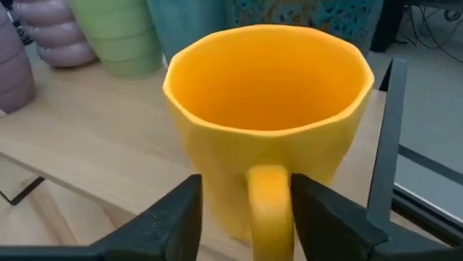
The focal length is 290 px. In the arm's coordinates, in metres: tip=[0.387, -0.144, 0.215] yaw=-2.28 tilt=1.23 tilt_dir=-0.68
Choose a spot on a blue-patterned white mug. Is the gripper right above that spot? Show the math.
Blue-patterned white mug: pixel (330, 2)
Spot straight below the gripper: (250, 183)
Gap right in the image: about 0.048 m
Gap up in the image: about 0.082 m
Image right, in the arm's axes = (cos(yaw), sin(yaw)) = (cos(-2.28), sin(-2.28)) = (-0.651, -0.759)
Image up, in the arm's axes = (-sin(yaw), cos(yaw)) = (0.759, -0.651)
Move = gap right * image right + gap up * image up = 0.048 * (-0.651, -0.759) + 0.082 * (0.759, -0.651) = (0.031, -0.090) m
Goal = tip + move = (0.387, -0.144) + (0.031, -0.090) = (0.418, -0.234) m
Distance to move = sqrt(0.031^2 + (-0.090)^2) = 0.095 m
Lined up (within 0.02 m)? 0.095 >= 0.02, so no
